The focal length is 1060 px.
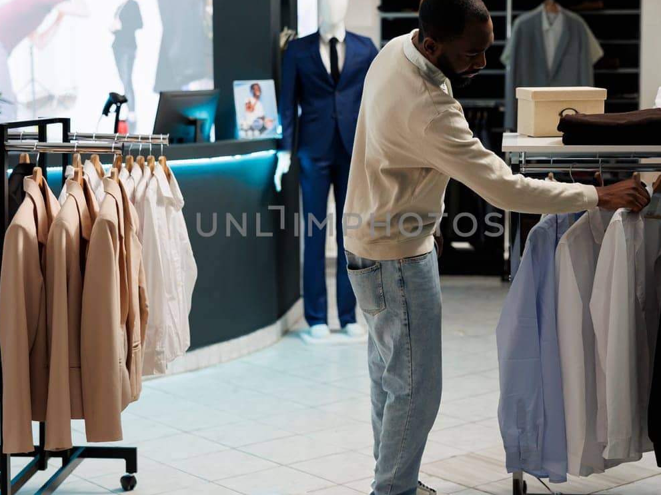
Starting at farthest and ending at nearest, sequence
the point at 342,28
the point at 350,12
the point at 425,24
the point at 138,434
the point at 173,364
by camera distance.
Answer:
the point at 350,12
the point at 342,28
the point at 173,364
the point at 138,434
the point at 425,24

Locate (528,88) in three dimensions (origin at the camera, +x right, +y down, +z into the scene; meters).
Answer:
(0.62, -0.49, 3.27)

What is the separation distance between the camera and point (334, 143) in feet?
20.2

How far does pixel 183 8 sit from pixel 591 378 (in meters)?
8.01

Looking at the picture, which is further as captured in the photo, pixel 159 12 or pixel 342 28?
pixel 159 12

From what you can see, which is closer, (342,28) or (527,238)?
(527,238)

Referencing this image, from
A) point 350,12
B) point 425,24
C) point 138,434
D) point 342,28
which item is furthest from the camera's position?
point 350,12

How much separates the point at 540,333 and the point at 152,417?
213cm

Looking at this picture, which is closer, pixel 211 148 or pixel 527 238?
pixel 527 238

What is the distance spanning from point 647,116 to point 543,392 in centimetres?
86

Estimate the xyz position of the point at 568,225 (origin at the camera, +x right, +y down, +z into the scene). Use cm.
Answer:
(71, -7, 313)

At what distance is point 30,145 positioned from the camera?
10.4ft

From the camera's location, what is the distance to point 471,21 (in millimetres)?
2804

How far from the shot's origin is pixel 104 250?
9.71 feet

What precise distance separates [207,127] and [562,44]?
3356mm

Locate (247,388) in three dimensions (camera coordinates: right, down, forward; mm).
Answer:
(-397, 679, 5108)

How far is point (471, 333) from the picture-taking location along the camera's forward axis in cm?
627

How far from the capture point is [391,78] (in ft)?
9.58

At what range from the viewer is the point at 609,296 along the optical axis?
3.05m

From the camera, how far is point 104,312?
2938 mm

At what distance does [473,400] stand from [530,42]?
380 centimetres

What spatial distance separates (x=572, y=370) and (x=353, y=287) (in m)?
0.69

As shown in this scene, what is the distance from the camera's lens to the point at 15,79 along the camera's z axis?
10631mm
